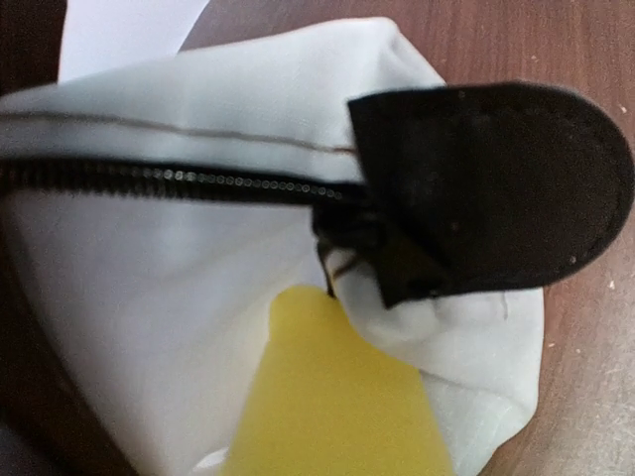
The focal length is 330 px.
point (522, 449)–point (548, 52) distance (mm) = 201
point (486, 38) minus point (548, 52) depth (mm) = 23
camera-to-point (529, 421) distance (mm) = 109
